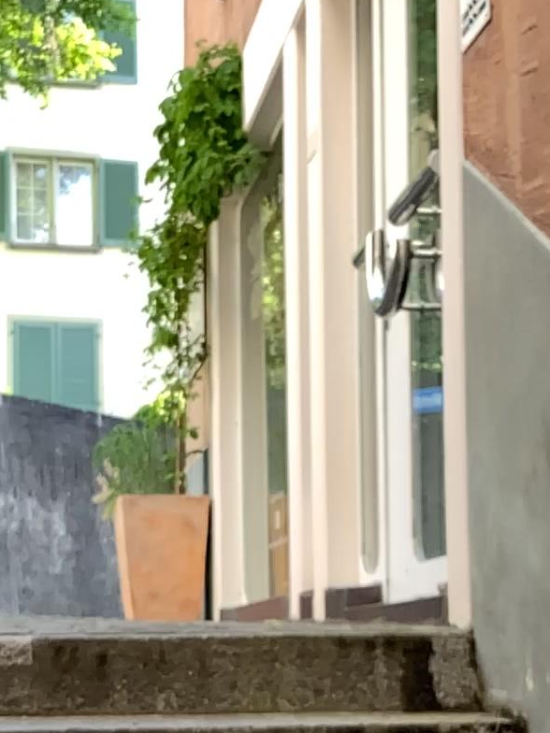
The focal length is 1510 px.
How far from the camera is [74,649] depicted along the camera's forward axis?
2978 millimetres

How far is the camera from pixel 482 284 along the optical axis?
3.14 meters

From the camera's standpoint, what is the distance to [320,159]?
4848 millimetres

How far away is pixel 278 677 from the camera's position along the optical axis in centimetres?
295

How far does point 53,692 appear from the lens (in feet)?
9.37

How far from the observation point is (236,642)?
3038mm

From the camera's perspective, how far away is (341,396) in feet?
15.2

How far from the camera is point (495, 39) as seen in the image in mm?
3107
